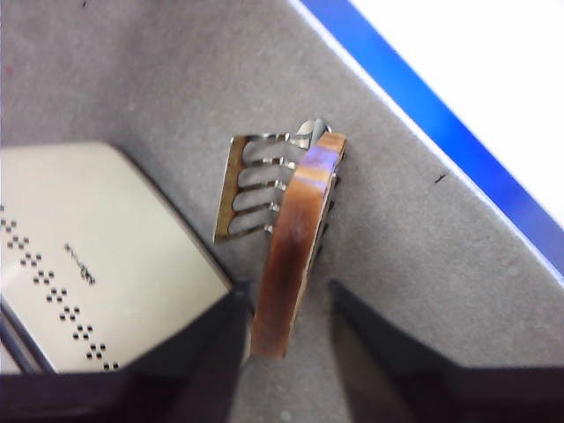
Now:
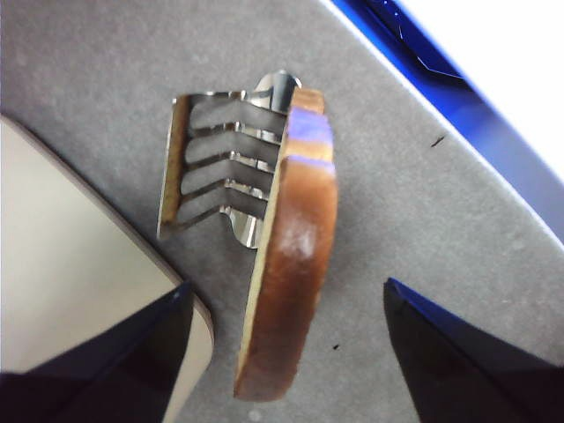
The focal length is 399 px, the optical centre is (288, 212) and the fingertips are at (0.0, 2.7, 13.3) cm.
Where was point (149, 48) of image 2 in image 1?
[222, 100]
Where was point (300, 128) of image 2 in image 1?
[311, 159]
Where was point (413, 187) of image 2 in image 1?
[420, 216]
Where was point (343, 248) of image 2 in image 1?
[362, 265]
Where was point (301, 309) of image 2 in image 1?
[291, 278]
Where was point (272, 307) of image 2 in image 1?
[272, 276]
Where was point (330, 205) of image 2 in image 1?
[317, 210]
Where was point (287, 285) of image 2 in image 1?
[282, 260]
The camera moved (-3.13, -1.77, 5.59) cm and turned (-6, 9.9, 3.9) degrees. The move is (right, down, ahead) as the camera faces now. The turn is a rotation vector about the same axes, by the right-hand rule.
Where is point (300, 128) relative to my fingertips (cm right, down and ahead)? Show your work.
In image 1: (311, 159)
Lens distortion: small
Corrected for the turn = (311, 159) rotated by (6, -9.9, -3.9) degrees = (236, 116)
Shift in x = 236 - 300 = -64 px
Pixels from centre = 236 - 288 = -52 px
Depth = (focal length * move right - pixels from centre * move ahead) / shift = (399 * (-3.13) - (-52) * 5.59) / (-64) = (-1248.87 - (-290.68)) / (-64) = -958.19 / (-64) = 15.0 cm
Right of the camera = (x - centre x) * depth / focal length = (300 - 288) * 15.0 / 399 = 0.5 cm
Down from the camera = (y - centre y) * depth / focal length = (128 - 212) * 15.0 / 399 = -3.2 cm
Offset = (right, down, depth) - fingertips = (0.5, -3.2, 15.0) - (0.0, 2.7, 13.3) = (0.5, -5.9, 1.7) cm
Between the fingers? no
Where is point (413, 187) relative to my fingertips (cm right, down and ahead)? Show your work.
In image 1: (420, 216)
Lens distortion: small
Corrected for the turn = (420, 216) rotated by (6, -9.9, -3.9) degrees = (346, 168)
Shift in x = 346 - 413 = -67 px
Pixels from centre = 346 - 288 = 58 px
Depth = (focal length * move right - pixels from centre * move ahead) / shift = (399 * (-3.13) - 58 * 5.59) / (-67) = (-1248.87 - 324.22) / (-67) = -1573.09 / (-67) = 23.5 cm
Right of the camera = (x - centre x) * depth / focal length = (413 - 288) * 23.5 / 399 = 7.4 cm
Down from the camera = (y - centre y) * depth / focal length = (187 - 212) * 23.5 / 399 = -1.5 cm
Offset = (right, down, depth) - fingertips = (7.4, -1.5, 23.5) - (0.0, 2.7, 13.3) = (7.4, -4.2, 10.2) cm
Between the fingers? no
